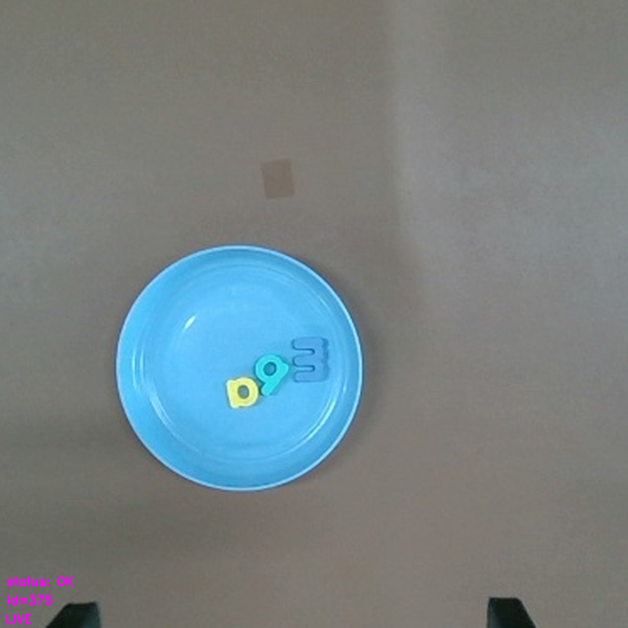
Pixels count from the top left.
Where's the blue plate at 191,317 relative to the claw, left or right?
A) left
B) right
A
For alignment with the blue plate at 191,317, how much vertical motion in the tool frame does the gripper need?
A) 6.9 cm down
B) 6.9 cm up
B
